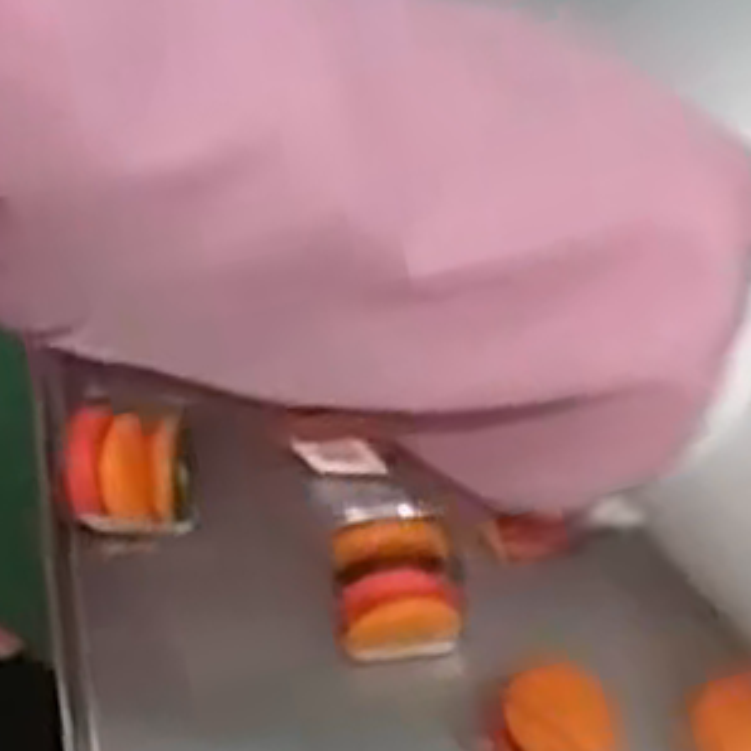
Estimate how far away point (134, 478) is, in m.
0.490
